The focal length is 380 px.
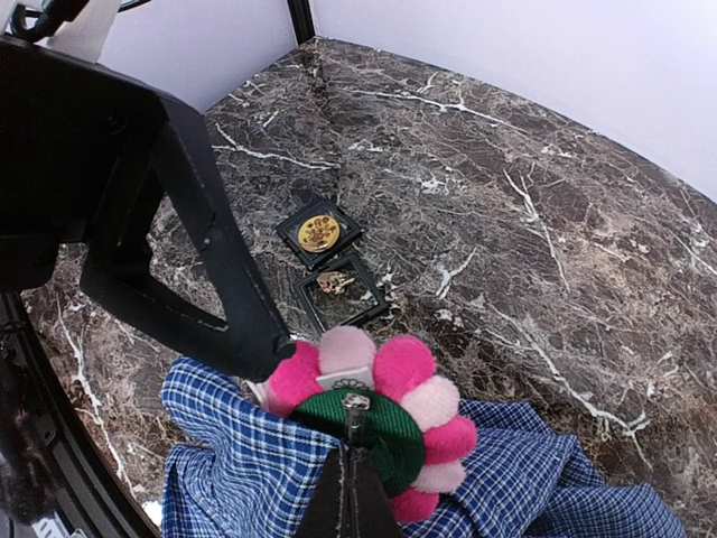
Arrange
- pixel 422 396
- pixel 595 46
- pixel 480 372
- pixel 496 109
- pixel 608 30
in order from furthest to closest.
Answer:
pixel 496 109
pixel 595 46
pixel 608 30
pixel 480 372
pixel 422 396

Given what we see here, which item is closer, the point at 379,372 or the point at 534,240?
the point at 379,372

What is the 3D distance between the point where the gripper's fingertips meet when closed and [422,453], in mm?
23

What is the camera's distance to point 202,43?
1.682 ft

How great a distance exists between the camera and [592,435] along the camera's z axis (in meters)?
0.268

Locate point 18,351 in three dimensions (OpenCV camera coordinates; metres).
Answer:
(-0.439, 0.109, 0.372)

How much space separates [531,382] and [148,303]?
1.024 ft

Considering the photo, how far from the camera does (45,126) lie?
72 mm

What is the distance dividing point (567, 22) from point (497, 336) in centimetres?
41.4

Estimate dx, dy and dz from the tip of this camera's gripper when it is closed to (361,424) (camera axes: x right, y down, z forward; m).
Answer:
(0.003, -0.010, 0.005)

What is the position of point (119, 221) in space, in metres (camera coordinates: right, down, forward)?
(-0.070, -0.015, 0.103)

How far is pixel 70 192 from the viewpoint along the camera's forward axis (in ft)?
0.300

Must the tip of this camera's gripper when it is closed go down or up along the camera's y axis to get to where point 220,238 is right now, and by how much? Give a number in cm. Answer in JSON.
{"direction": "up", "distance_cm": 5.9}

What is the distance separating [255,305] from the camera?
0.086 metres

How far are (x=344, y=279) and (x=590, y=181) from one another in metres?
0.331

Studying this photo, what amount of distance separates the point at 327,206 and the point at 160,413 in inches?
10.99

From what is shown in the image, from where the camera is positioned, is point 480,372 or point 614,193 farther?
point 614,193

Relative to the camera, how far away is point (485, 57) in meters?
0.497

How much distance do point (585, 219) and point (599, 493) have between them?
301mm

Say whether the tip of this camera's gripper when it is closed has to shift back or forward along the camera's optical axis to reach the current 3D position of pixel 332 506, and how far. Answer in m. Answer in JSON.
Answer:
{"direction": "back", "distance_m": 0.028}

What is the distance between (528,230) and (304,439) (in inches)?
14.17

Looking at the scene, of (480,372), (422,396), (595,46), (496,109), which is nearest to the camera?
(422,396)

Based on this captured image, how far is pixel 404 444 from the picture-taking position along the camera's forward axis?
10.0 cm

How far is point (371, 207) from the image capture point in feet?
1.379

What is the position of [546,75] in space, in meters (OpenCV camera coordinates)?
(0.284, -0.277, 0.452)

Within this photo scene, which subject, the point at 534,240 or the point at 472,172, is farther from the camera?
the point at 472,172

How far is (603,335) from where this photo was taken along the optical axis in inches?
12.26
